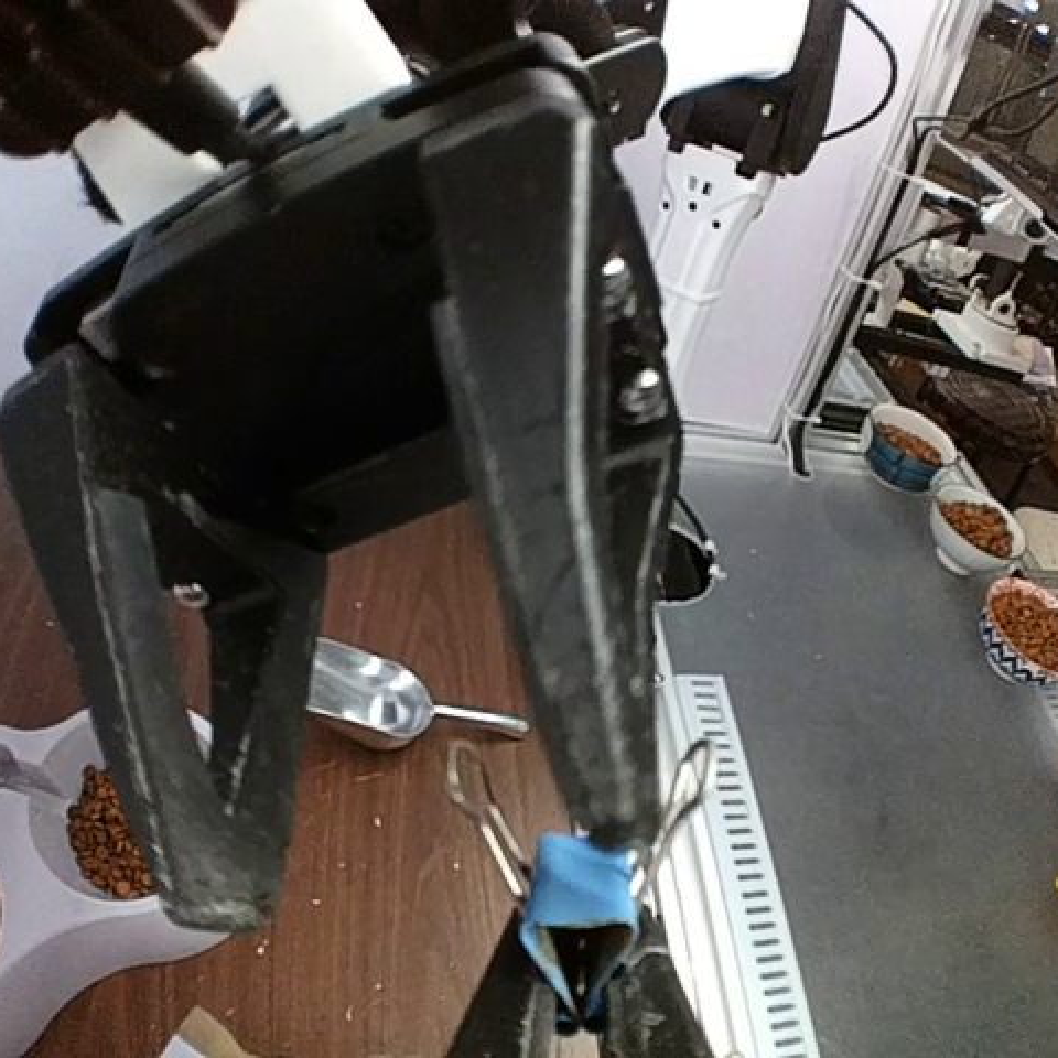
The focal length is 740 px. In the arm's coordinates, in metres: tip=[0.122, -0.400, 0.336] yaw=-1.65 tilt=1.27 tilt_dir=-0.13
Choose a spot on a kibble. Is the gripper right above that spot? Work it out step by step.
Kibble: at (100, 832)
Spot straight below the gripper: (580, 936)
Gap right in the picture ≈ -0.232 m
Gap up in the picture ≈ 0.114 m
Picture right, in the arm's axes = (cos(yaw), sin(yaw)) = (cos(-1.65), sin(-1.65)) = (-0.079, -0.997)
Picture up, in the arm's axes = (-sin(yaw), cos(yaw)) = (0.997, -0.079)
Move = gap right × picture right + gap up × picture up = -0.232 × (-0.079, -0.997) + 0.114 × (0.997, -0.079) = (0.132, 0.222) m
Target = tip + move = (0.122, -0.400) + (0.132, 0.222) = (0.254, -0.178) m
Distance to move = √(0.132² + 0.222²) = 0.258 m
Lined up (within 0.02 m)? 0.258 ≥ 0.02, so no
